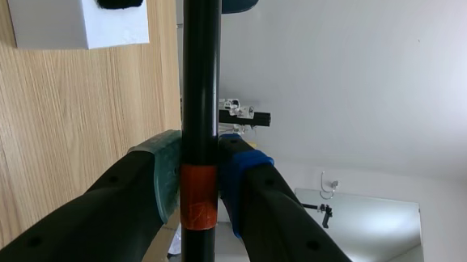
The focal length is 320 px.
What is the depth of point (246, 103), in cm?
200.1
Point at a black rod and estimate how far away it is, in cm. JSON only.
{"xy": [202, 49], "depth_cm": 10.8}
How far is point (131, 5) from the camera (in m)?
0.32
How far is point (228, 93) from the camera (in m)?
1.96
